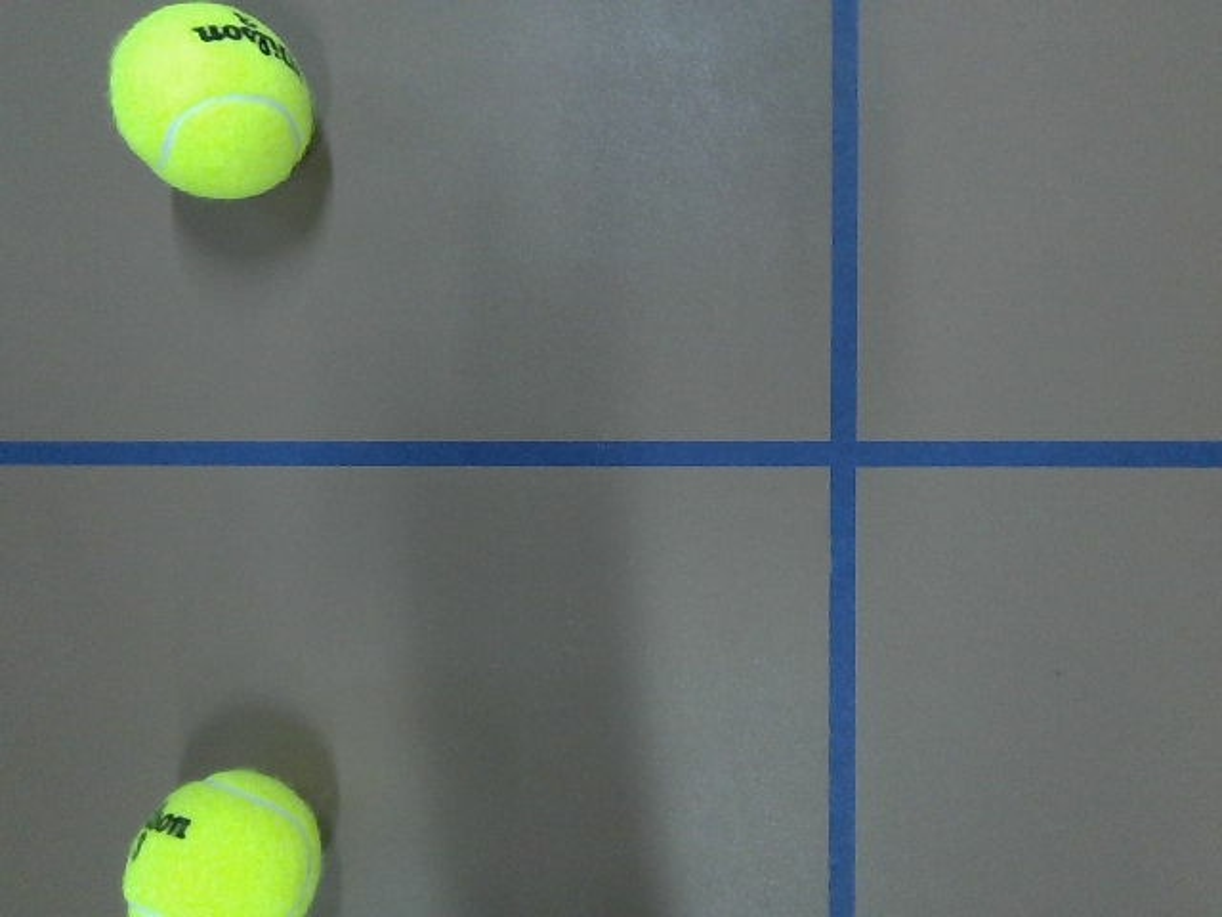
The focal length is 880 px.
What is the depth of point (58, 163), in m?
0.373
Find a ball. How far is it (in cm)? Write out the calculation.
Location: (210, 94)
Opposite edges: (147, 164), (275, 36)
Apparent span = sqrt((275 - 147)^2 + (164 - 36)^2) = 181 px
Real span: about 6.6 cm
Distance from the camera = focal length * real span / apparent span = 880 * 6.6 / 181 = 32.1 cm
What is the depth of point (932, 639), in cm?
34.7
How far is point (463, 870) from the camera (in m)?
0.362
